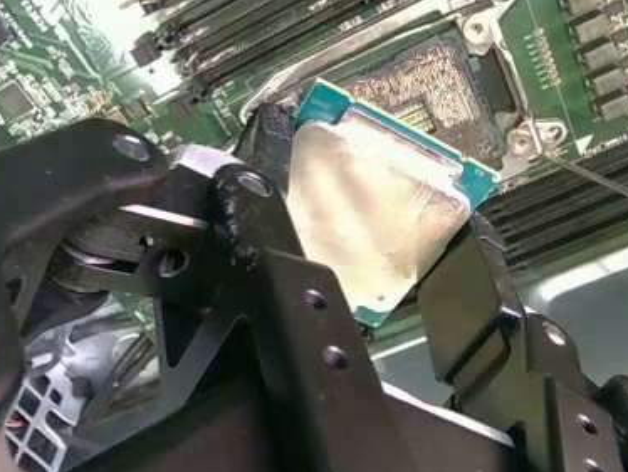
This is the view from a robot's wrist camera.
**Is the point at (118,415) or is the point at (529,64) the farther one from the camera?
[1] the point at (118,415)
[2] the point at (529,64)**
1

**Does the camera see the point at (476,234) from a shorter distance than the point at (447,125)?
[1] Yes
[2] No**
1

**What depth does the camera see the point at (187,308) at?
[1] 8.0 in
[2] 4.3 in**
2

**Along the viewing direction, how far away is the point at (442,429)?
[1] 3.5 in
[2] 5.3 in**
1

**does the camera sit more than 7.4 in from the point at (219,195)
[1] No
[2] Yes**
1

